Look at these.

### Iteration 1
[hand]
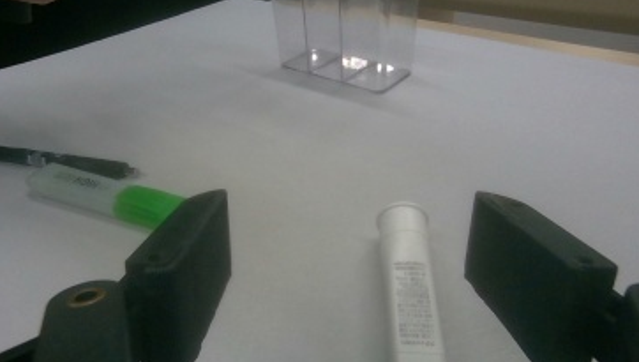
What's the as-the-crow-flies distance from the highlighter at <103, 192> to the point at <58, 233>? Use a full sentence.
The estimated distance from the point at <58, 233> to the highlighter at <103, 192> is 35 millimeters.
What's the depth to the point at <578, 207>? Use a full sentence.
Measured from the camera, the point at <578, 207> is 222 millimeters away.

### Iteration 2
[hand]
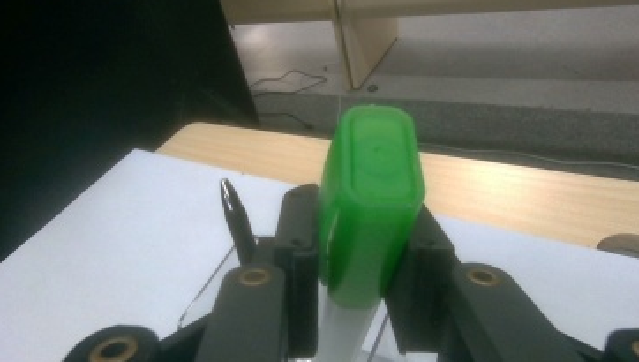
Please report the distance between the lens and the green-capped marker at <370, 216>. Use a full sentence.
From the viewpoint of this photo, the green-capped marker at <370, 216> is 70 millimeters away.
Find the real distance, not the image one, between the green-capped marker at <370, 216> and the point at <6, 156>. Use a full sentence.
The distance separating the green-capped marker at <370, 216> and the point at <6, 156> is roughly 999 millimeters.
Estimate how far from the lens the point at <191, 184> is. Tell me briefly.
The depth of the point at <191, 184> is 431 millimeters.

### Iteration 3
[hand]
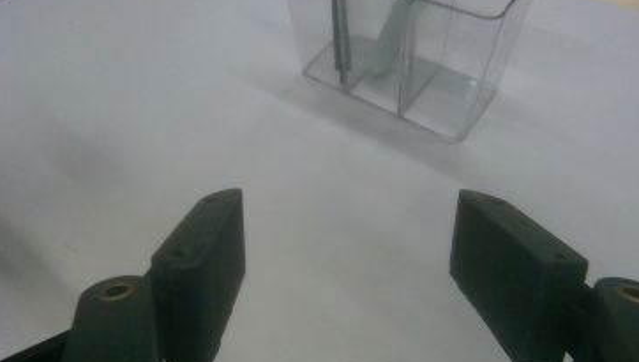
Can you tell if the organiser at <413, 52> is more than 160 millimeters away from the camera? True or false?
true
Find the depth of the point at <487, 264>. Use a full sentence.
Along the camera's viewing axis, the point at <487, 264> is 84 millimeters out.
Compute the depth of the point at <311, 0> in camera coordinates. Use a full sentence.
In this image, the depth of the point at <311, 0> is roughly 223 millimeters.

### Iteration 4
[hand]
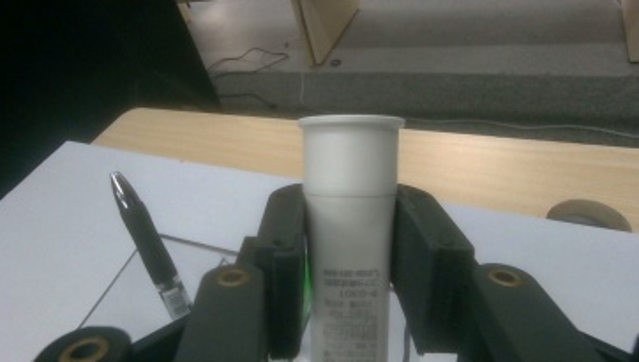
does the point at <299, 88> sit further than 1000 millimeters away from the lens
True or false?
true
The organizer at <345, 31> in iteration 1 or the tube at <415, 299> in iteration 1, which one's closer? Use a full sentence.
Between the tube at <415, 299> in iteration 1 and the organizer at <345, 31> in iteration 1, the one more in the foreground is the tube.
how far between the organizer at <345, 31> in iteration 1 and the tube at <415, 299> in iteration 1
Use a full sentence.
From the organizer at <345, 31> in iteration 1 to the tube at <415, 299> in iteration 1 it is 247 millimeters.
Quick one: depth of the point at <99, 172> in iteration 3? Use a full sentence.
The camera is separated from the point at <99, 172> in iteration 3 by 256 millimeters.
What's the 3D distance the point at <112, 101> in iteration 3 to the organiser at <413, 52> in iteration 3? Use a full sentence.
The distance of the point at <112, 101> in iteration 3 from the organiser at <413, 52> in iteration 3 is about 228 millimeters.
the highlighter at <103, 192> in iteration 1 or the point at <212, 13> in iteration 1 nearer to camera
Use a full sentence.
Weighing the highlighter at <103, 192> in iteration 1 against the point at <212, 13> in iteration 1 for camera distance, the nearer is the highlighter at <103, 192> in iteration 1.
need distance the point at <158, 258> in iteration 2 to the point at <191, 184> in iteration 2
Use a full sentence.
The Euclidean distance from the point at <158, 258> in iteration 2 to the point at <191, 184> in iteration 2 measures 102 millimeters.
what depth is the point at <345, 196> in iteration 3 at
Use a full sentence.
The point at <345, 196> in iteration 3 sits 226 millimeters from the camera.
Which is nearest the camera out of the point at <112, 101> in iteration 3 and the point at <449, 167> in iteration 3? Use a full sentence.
Of the point at <112, 101> in iteration 3 and the point at <449, 167> in iteration 3, the camera is closer to the point at <449, 167> in iteration 3.
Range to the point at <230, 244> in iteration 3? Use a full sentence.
The point at <230, 244> in iteration 3 sits 83 millimeters from the camera.
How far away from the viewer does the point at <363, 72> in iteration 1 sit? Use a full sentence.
Along the camera's viewing axis, the point at <363, 72> in iteration 1 is 340 millimeters out.
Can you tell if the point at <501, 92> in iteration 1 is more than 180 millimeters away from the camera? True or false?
true
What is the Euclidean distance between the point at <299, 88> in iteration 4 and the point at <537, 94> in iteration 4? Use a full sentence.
In the real scene, the point at <299, 88> in iteration 4 and the point at <537, 94> in iteration 4 are separated by 937 millimeters, point to point.
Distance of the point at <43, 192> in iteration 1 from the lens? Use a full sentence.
The point at <43, 192> in iteration 1 appears at a camera distance of 248 millimeters.
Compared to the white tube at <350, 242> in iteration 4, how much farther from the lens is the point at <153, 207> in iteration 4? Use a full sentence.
Seen from the camera, the point at <153, 207> in iteration 4 lies further off than the white tube at <350, 242> in iteration 4 by about 273 millimeters.
